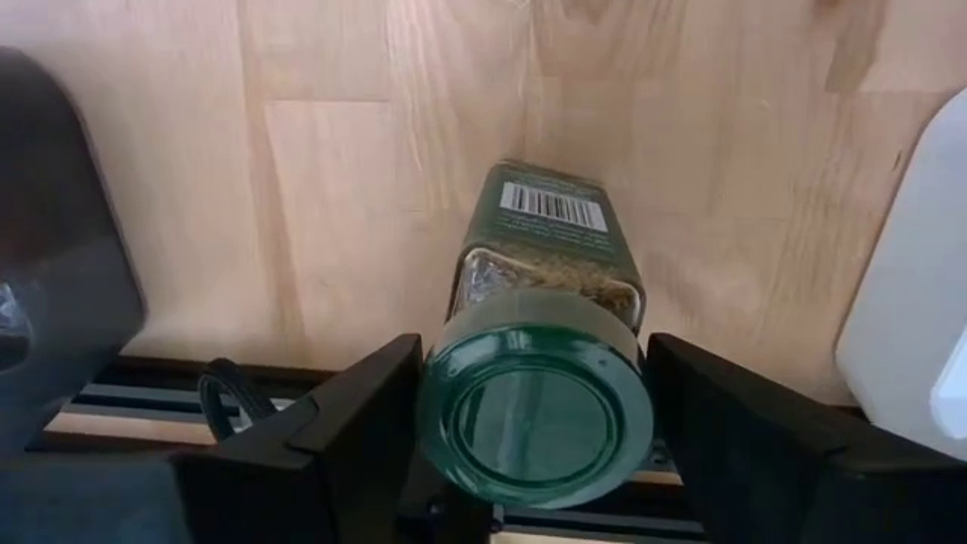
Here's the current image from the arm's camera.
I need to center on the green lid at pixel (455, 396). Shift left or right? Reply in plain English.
Aligning the TCP with the green lid at pixel (455, 396) requires a shift to the left.
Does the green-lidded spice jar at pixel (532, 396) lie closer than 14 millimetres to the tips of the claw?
Nope.
